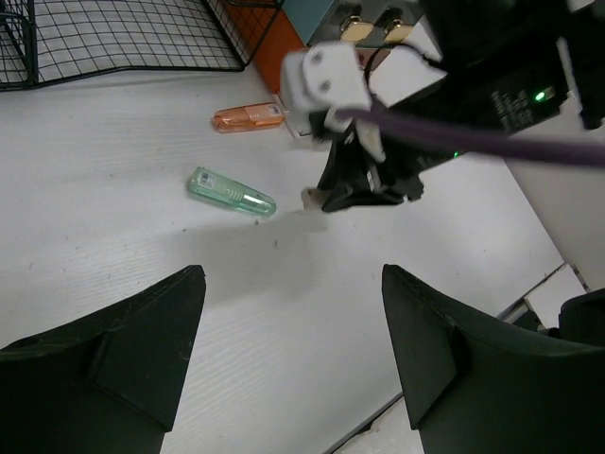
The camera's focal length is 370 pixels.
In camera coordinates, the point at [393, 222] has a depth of 464 millimetres.
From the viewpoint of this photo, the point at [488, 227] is 577 millimetres away.
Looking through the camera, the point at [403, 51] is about 675 millimetres away.
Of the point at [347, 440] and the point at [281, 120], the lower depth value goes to the point at [347, 440].
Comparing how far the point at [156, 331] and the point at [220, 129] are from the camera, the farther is the point at [220, 129].
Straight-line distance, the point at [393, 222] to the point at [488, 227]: 210 millimetres.
